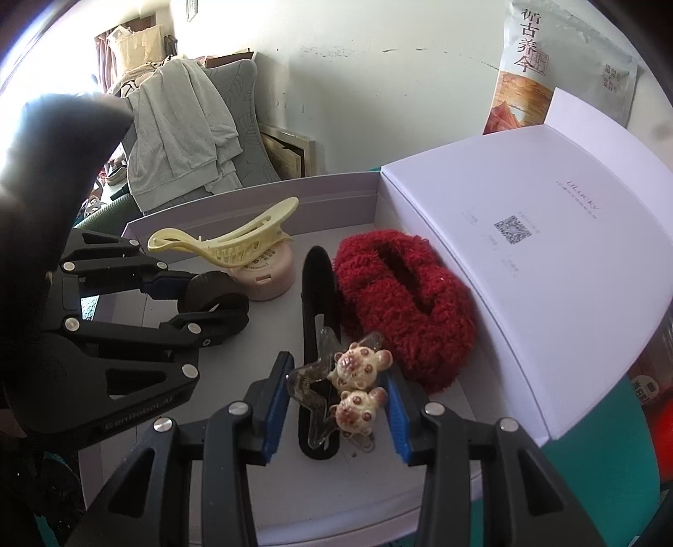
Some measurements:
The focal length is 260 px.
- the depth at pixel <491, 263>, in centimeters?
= 12
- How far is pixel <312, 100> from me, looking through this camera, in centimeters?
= 54
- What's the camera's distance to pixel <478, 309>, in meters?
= 0.12
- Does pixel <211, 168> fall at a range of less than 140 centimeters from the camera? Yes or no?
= yes
